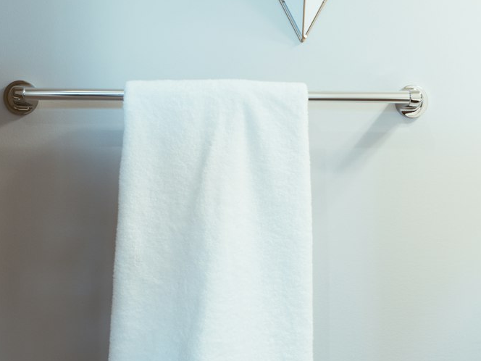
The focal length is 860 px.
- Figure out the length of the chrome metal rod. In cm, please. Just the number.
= 50.6
